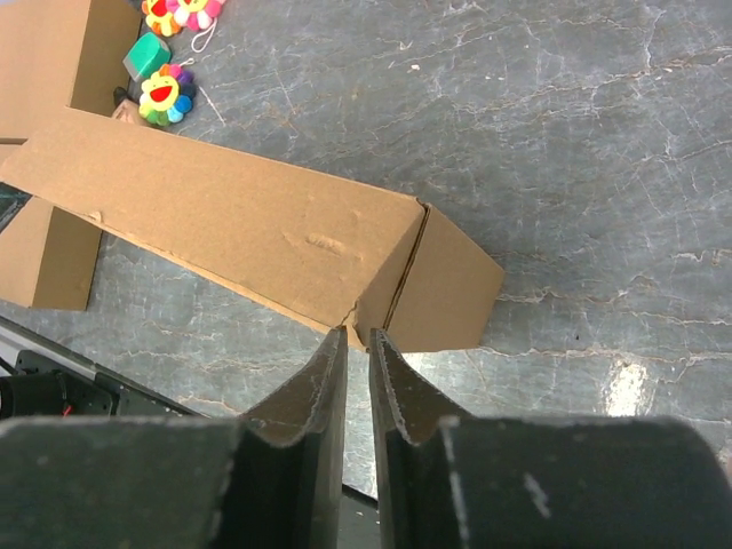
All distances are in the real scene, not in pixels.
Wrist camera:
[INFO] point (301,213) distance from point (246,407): 4in.
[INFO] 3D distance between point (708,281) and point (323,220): 10in.
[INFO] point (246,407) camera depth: 3in.
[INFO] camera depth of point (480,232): 13in.
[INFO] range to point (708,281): 11in.
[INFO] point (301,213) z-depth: 7in.
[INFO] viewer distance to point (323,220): 7in.
